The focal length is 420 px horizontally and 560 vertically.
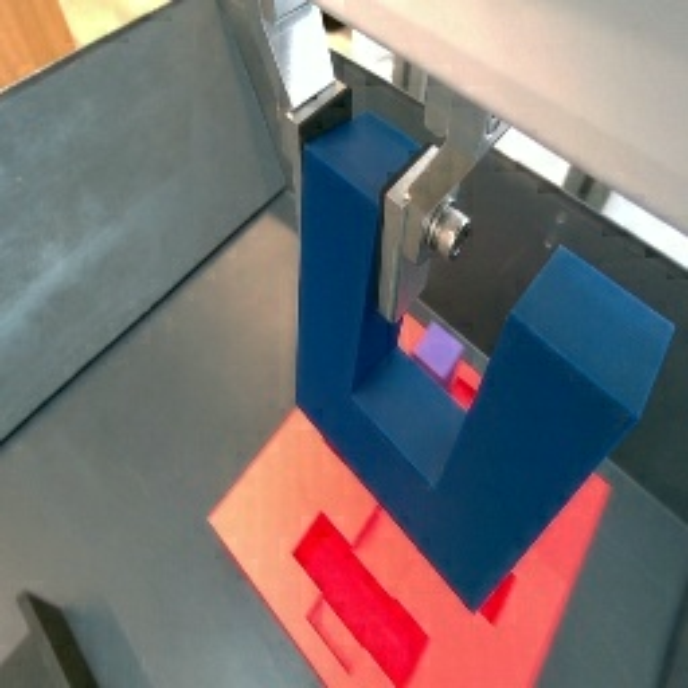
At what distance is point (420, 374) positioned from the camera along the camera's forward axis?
0.563 feet

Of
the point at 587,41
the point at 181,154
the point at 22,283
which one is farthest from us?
the point at 181,154

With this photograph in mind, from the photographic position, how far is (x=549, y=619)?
0.297 m

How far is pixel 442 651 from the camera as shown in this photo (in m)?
0.289

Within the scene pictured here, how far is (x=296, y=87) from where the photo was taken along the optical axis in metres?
0.125

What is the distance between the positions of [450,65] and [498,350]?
0.054 meters

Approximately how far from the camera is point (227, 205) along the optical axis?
1.746 feet

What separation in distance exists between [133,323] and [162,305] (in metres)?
0.036

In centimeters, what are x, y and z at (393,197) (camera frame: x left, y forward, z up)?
(-1.6, 11.4, 3.0)

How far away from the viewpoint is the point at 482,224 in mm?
416

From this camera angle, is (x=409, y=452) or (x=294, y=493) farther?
(x=294, y=493)

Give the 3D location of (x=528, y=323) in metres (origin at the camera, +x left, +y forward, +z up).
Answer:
(-0.045, 0.097, 0.003)

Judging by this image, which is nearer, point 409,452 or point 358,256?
point 358,256

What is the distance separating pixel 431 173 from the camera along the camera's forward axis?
112 millimetres

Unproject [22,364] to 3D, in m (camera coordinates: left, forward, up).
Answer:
(0.316, 0.419, -0.016)

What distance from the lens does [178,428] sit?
1.385 feet

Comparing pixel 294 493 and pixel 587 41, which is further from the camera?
pixel 294 493

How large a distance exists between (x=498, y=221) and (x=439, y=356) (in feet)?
0.468

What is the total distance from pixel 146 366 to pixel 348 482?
0.251m

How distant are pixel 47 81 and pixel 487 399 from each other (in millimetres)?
521

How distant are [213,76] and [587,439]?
55.2cm

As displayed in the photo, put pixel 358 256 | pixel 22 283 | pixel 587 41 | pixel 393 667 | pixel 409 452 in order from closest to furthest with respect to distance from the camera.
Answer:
pixel 587 41 → pixel 358 256 → pixel 409 452 → pixel 393 667 → pixel 22 283

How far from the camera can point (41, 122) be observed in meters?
0.434
